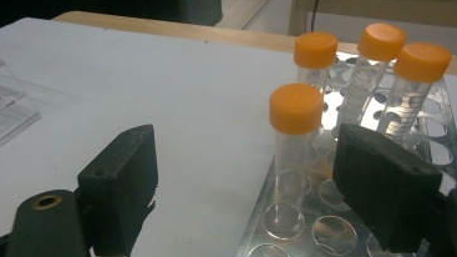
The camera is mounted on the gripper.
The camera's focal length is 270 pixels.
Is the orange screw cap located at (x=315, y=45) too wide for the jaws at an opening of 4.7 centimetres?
No
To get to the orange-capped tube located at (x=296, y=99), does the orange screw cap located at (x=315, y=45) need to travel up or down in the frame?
down
